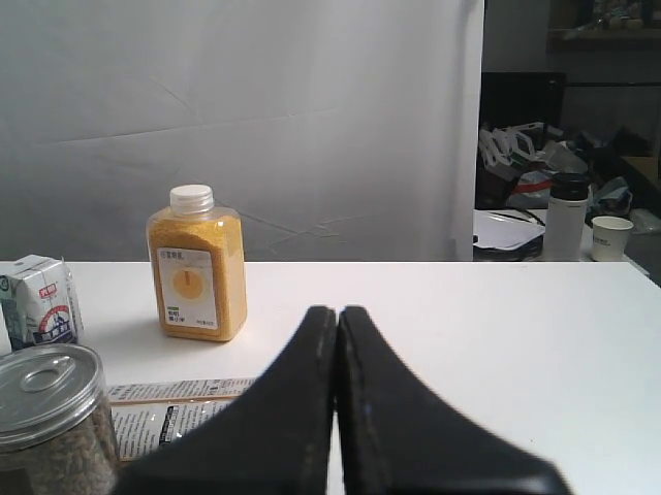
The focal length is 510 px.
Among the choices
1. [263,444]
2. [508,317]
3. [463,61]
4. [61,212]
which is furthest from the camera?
[61,212]

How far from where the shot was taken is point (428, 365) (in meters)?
0.493

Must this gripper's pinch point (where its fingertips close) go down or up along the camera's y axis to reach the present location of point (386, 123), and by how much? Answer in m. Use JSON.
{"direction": "up", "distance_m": 0.213}

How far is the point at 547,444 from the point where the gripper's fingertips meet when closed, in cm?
35.1

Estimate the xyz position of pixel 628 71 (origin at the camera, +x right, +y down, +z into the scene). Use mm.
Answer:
(1639, -854, 2818)

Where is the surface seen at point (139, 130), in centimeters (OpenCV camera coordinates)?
(-33.6, -17.2, 90.8)

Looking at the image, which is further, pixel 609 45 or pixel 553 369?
pixel 609 45

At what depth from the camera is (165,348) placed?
528mm

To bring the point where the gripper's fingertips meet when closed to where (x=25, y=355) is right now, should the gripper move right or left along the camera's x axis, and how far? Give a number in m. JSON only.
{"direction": "left", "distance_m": 0.184}

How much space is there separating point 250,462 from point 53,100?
39.13 inches

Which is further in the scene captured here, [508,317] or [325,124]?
[325,124]

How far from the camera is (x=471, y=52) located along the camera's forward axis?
0.822 metres

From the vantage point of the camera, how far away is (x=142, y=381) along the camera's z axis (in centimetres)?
47.6

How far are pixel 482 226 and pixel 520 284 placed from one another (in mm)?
564

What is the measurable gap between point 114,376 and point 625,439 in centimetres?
44.2

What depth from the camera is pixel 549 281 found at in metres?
0.664

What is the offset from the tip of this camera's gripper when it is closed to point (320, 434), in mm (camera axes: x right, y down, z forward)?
(-3, -7, -55)

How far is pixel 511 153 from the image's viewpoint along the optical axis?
119.46 inches

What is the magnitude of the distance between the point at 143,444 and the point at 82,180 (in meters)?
0.696

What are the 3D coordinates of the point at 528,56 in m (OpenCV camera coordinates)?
(1.105, -0.952, 2.855)

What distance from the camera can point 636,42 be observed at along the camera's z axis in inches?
108.85

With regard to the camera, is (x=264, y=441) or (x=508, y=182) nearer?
(x=264, y=441)

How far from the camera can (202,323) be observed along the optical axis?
1.738 ft

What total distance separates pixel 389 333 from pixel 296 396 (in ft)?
1.586

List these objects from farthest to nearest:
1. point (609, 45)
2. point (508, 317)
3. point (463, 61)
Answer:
1. point (609, 45)
2. point (463, 61)
3. point (508, 317)

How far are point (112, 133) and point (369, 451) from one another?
95.7 cm

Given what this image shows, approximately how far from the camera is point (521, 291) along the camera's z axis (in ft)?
2.090
